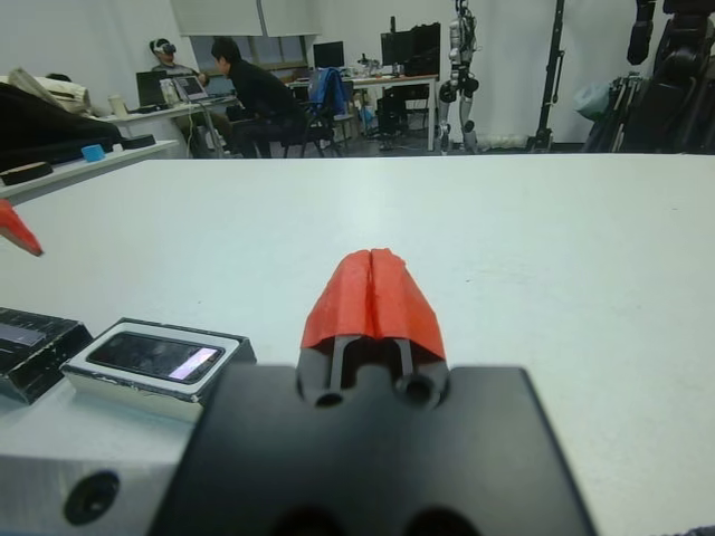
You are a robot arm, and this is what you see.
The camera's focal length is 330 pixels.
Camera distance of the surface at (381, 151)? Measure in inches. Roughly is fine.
112 in
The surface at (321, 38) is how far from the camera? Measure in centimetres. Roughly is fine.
301 cm
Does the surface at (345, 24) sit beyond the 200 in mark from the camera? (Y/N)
N
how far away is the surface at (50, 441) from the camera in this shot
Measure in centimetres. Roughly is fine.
18 cm
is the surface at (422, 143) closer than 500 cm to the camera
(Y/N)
Y
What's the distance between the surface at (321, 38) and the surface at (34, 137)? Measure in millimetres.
2923 mm
